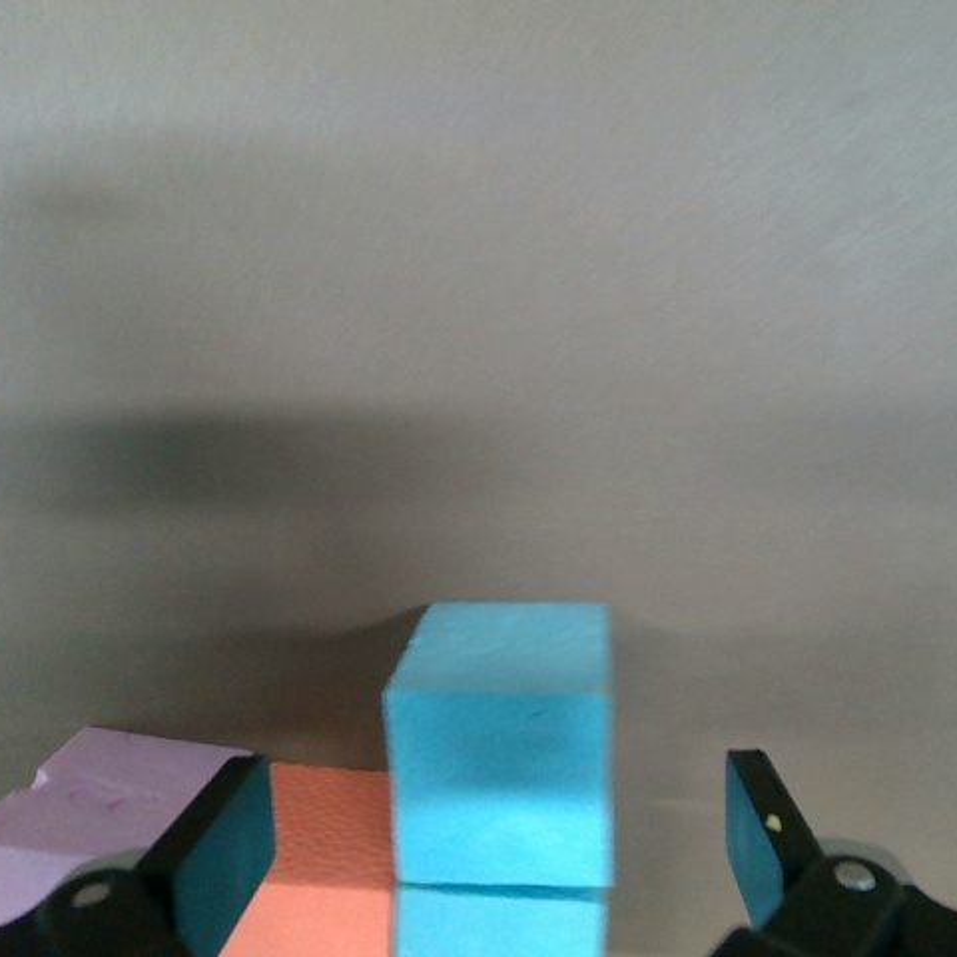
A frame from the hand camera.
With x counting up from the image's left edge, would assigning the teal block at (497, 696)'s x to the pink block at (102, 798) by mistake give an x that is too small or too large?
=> Too large
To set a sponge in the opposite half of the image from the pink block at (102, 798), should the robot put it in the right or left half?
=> Right
